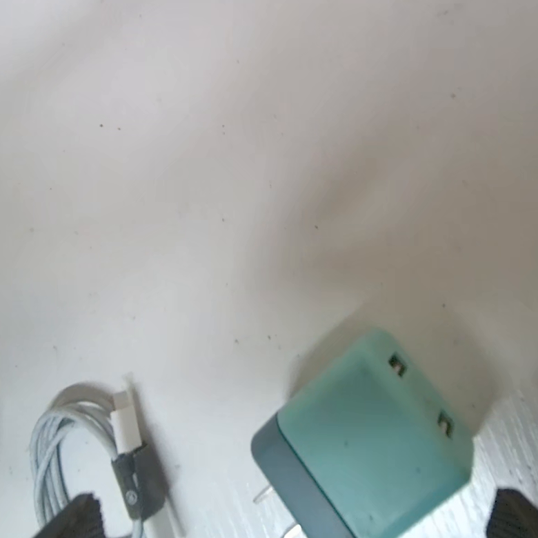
Do you know how wide the loose plug is? [centimeters] No need to be exact. Leave out the unit.
5

Guess how far the loose plug is from the lens. [centimeters] No need to be exact. Leave out the unit.
12

